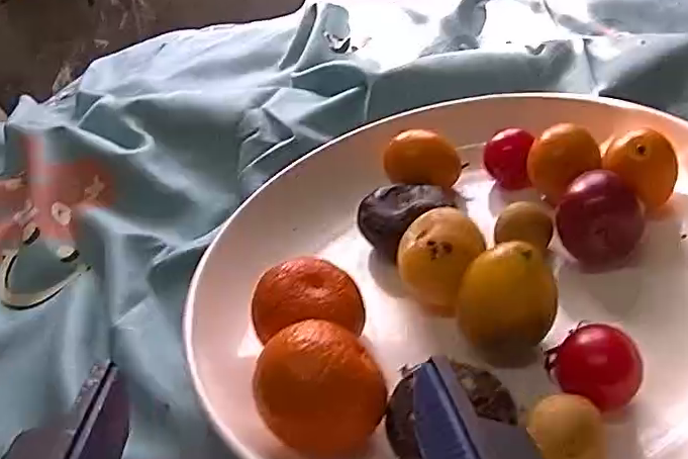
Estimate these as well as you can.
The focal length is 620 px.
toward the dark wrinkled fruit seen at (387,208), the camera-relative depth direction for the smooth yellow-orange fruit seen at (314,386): farther
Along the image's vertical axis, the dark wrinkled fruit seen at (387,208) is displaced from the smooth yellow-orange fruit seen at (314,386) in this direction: up.
